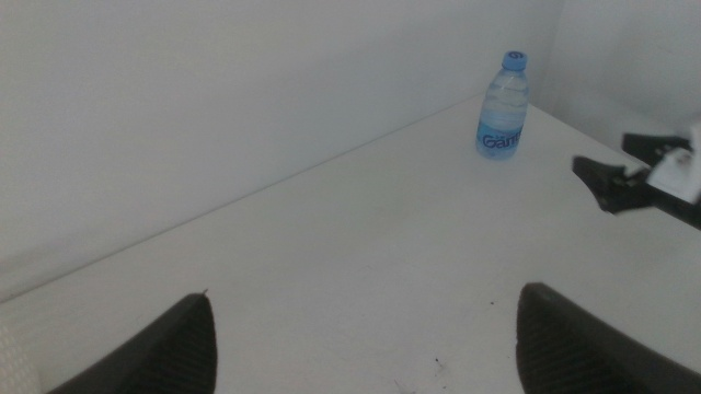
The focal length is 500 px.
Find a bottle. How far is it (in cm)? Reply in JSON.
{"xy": [503, 93], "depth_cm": 69.3}
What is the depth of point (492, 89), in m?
0.70
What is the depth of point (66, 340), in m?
0.58
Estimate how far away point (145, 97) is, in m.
0.57
